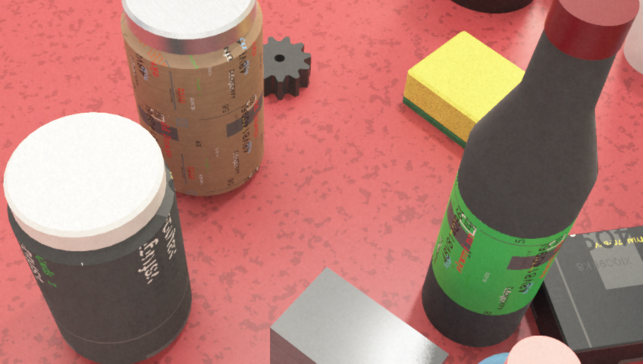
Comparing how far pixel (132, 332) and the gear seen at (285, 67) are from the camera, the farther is the gear seen at (285, 67).
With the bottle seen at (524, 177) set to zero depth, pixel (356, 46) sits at 0.258 meters.
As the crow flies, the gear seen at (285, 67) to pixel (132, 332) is 0.225 meters.
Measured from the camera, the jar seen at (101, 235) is 0.346 meters away.
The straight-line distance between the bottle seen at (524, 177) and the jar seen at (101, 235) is 0.181 meters.
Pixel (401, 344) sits 0.390 meters from the camera.
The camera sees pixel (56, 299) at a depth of 0.391 meters.
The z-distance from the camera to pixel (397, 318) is 0.398 meters.
